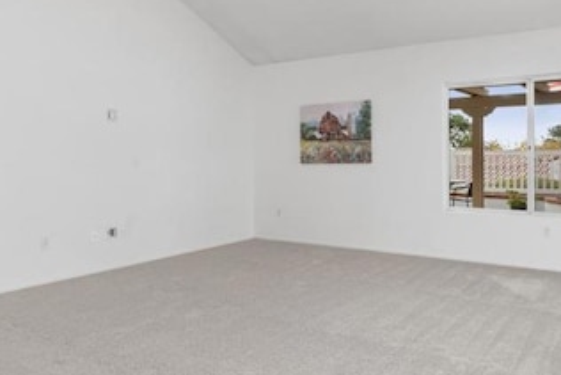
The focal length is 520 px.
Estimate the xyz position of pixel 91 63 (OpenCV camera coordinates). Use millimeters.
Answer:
(-2004, -1334, 5502)

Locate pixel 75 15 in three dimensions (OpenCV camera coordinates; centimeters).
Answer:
(-211, -179, 532)

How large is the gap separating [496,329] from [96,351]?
2.70 meters

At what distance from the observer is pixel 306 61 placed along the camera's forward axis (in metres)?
7.29

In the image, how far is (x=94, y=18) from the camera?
5.52m

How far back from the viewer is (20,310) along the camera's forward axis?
429 centimetres

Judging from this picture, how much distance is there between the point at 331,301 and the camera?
4458mm

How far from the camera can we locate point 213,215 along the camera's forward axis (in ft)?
23.7

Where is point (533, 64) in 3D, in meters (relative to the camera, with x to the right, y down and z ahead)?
(2.79, -1.36, 5.53)

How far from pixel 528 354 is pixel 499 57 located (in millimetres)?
3687

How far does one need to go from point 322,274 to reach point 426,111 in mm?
2411

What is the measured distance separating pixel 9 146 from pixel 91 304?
5.53 ft

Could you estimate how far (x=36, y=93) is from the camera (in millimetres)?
5027

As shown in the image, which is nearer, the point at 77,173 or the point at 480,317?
the point at 480,317

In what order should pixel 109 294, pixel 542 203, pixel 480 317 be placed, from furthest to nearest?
pixel 542 203
pixel 109 294
pixel 480 317

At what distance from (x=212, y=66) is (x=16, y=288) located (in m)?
3.69

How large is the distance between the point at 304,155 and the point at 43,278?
146 inches

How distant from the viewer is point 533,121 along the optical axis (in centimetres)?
569

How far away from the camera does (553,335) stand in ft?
11.6

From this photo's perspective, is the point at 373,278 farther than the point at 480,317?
Yes

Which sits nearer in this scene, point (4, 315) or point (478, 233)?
point (4, 315)

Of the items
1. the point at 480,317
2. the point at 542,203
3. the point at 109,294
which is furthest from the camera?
the point at 542,203

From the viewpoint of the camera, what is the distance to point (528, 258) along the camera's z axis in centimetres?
561
